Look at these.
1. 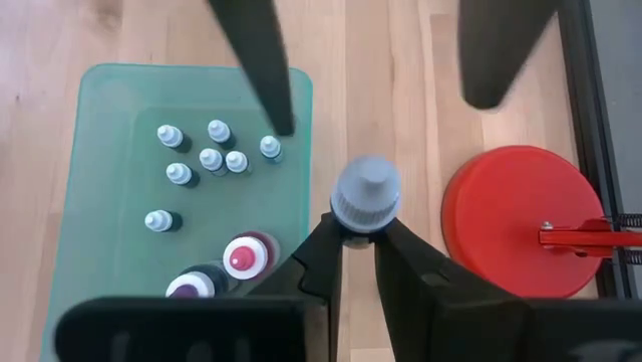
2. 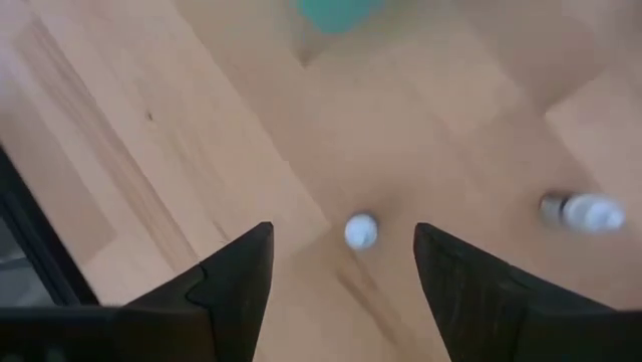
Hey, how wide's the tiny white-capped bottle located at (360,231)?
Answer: roughly 18 millimeters
